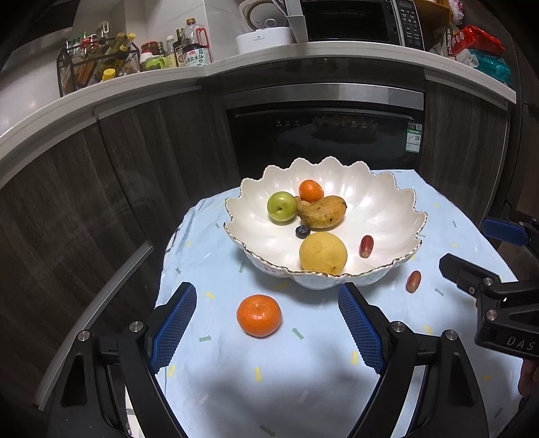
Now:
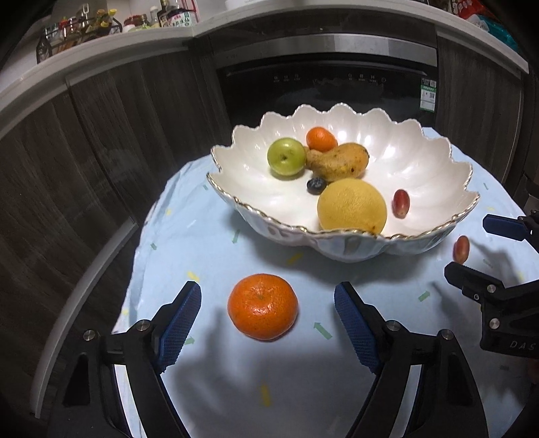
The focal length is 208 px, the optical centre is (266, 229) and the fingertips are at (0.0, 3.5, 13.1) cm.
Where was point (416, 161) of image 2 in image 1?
[386, 210]
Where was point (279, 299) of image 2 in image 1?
[269, 310]
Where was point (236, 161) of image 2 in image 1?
[243, 209]
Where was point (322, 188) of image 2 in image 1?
[307, 233]
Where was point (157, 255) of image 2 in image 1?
[181, 278]
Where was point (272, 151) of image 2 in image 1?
[271, 203]
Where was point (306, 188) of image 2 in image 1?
[295, 233]
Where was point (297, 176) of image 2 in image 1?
[289, 222]
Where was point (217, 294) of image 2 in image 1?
[228, 308]
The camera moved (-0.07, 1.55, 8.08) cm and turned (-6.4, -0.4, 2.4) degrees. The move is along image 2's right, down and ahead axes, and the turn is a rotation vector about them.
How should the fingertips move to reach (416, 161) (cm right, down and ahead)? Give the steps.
Match in image 1: (386, 210)
Lens distortion: too large to triangulate
Depth: about 21.1 cm
Right of the camera: about 19.8 cm
Down from the camera: about -8.9 cm
Offset = (right, down, depth) - fingertips = (19.8, -8.9, 21.1) - (0.0, 3.5, 13.1) = (19.8, -12.4, 8.0) cm
Between the fingers? no
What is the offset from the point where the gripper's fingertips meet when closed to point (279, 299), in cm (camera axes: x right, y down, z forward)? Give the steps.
Match in image 1: (269, 310)
Lens distortion: too large to triangulate
Depth: about 12.0 cm
Right of the camera: about 0.7 cm
Down from the camera: about 4.2 cm
Offset = (right, down, depth) - fingertips = (0.7, 4.2, 12.0) - (0.0, 3.5, 13.1) = (0.7, 0.7, -1.1) cm
Between the fingers? yes
